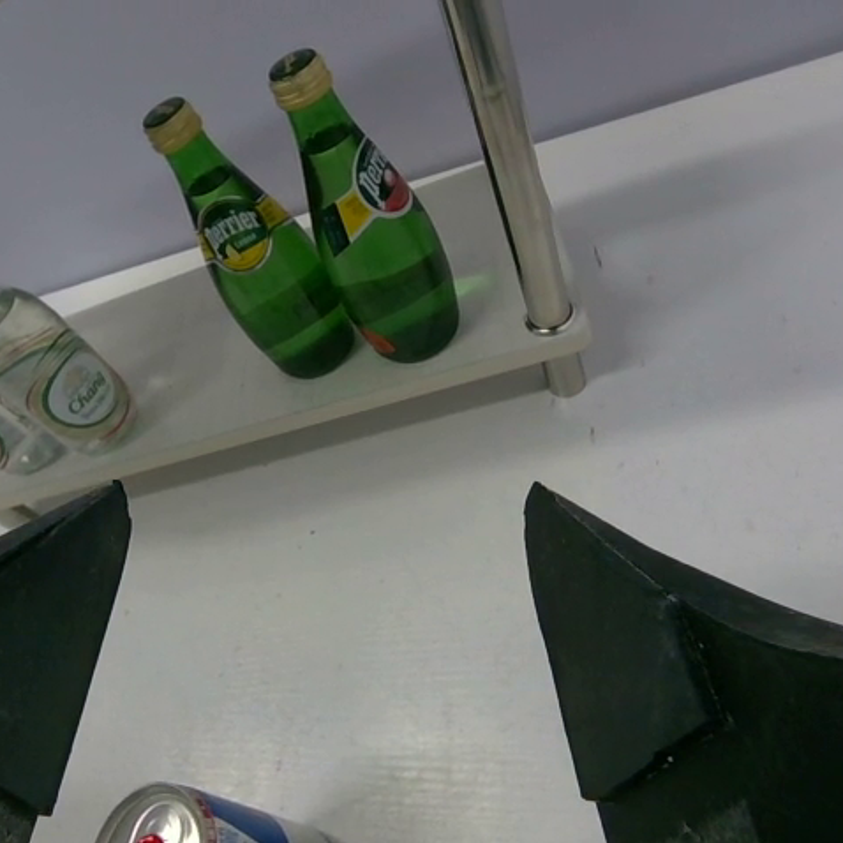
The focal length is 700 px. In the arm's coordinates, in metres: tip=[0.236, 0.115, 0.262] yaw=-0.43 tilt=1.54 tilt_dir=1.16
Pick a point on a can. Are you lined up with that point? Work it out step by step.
Can: at (159, 815)
Where the gripper would land if lowered vertically: (553, 758)
Error right in the image ≈ -0.129 m
Error up in the image ≈ -0.036 m
Image right, in the arm's axes = (cos(yaw), sin(yaw)) = (cos(-0.43), sin(-0.43)) = (0.909, -0.417)
Image up, in the arm's axes = (-sin(yaw), cos(yaw)) = (0.417, 0.909)
Move = error right * image right + error up * image up = -0.129 * (0.909, -0.417) + (-0.036) * (0.417, 0.909) = (-0.132, 0.021) m
Goal = tip + move = (0.236, 0.115) + (-0.132, 0.021) = (0.104, 0.136) m
Distance to move = sqrt((-0.132)^2 + 0.021^2) = 0.134 m
Lined up (within 0.02 m)? 0.134 >= 0.02, so no
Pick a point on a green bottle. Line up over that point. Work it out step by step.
Green bottle: at (276, 290)
Where the gripper would land if lowered vertically: (553, 758)
Error right in the image ≈ -0.095 m
Error up in the image ≈ 0.231 m
Image right, in the arm's axes = (cos(yaw), sin(yaw)) = (cos(-0.43), sin(-0.43)) = (0.909, -0.417)
Image up, in the arm's axes = (-sin(yaw), cos(yaw)) = (0.417, 0.909)
Move = error right * image right + error up * image up = -0.095 * (0.909, -0.417) + 0.231 * (0.417, 0.909) = (0.010, 0.250) m
Goal = tip + move = (0.236, 0.115) + (0.010, 0.250) = (0.246, 0.365) m
Distance to move = sqrt(0.010^2 + 0.250^2) = 0.250 m
Lined up before the move (within 0.02 m)? 0.250 >= 0.02, so no
